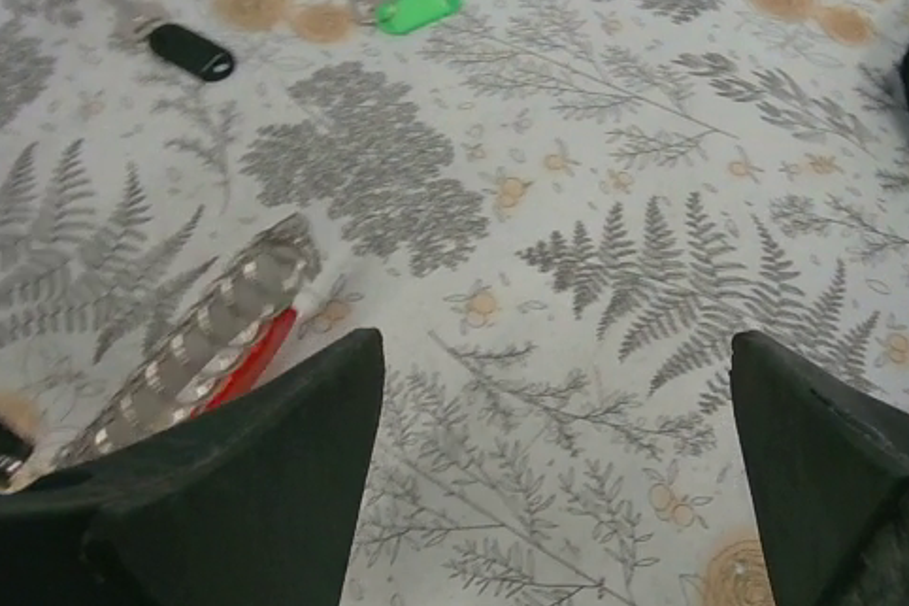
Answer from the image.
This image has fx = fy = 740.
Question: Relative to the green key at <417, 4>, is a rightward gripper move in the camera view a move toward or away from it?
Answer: away from

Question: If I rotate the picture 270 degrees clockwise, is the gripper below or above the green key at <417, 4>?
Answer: above

